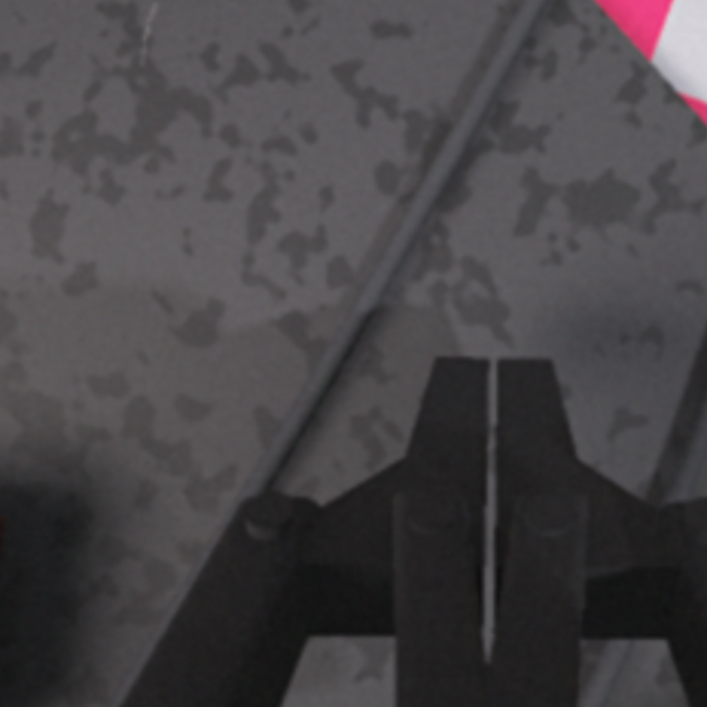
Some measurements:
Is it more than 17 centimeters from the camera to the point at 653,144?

Nope

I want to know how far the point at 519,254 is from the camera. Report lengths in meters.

About 0.127 meters.

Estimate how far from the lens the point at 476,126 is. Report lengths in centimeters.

About 12.3 centimeters.

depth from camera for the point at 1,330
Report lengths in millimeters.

Somewhere near 141 millimeters.

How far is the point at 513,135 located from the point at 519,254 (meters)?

Roughly 0.017 meters in a straight line.

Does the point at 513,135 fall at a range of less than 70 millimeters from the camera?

Nope

